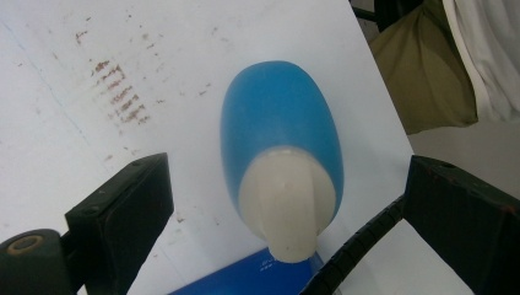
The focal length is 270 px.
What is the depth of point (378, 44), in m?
0.38
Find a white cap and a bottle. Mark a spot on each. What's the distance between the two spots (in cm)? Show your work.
White cap: pixel (287, 193), depth ~ 8.5 cm
Bottle: pixel (282, 161), depth ~ 9.1 cm
Offset across the image ~ 1.0 cm
Depth offset = 9.1 - 8.5 = 0.6 cm
Distance = sqrt(offset across the image**2 + depth offset**2) = sqrt(1.0**2 + 0.6**2) = 1.2 cm
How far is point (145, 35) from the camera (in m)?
0.27
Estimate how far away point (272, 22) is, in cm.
26.0
